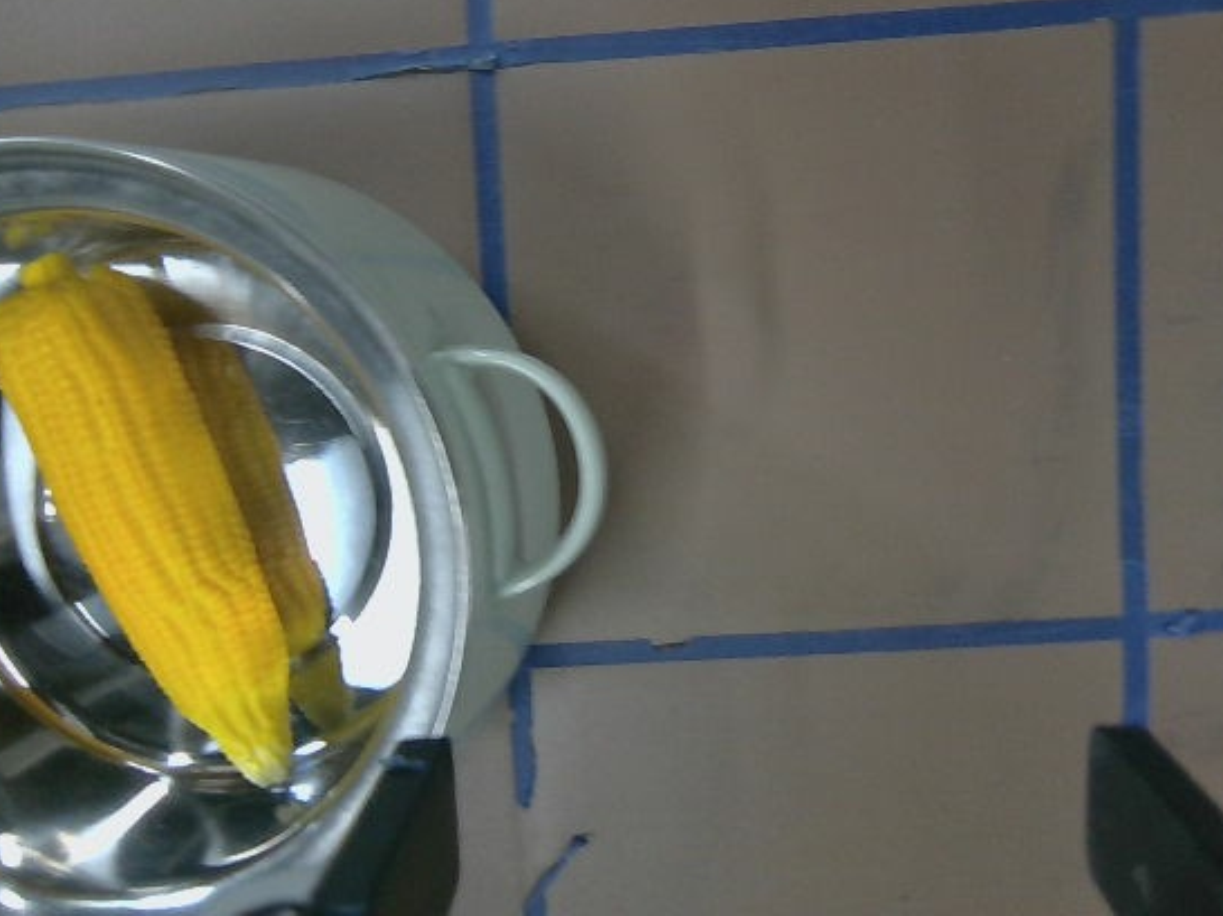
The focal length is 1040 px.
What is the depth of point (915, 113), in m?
0.388
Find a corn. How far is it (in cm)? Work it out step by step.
Position in the image: (88, 368)
Edge pixels: (36, 260), (284, 780)
Size in pixels = √((284 - 36)² + (780 - 260)²) = 576 px
Actual size ≈ 18.7 cm
Distance = focal length × actual size / size in pixels = 1040 × 18.7 / 576 = 33.8 cm
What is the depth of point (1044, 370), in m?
0.395
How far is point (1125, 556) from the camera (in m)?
0.401
